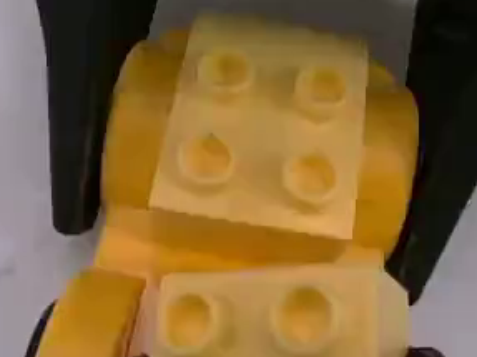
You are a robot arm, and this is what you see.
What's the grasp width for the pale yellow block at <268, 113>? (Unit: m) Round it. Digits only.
0.03
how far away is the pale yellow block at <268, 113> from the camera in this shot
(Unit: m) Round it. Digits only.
0.11
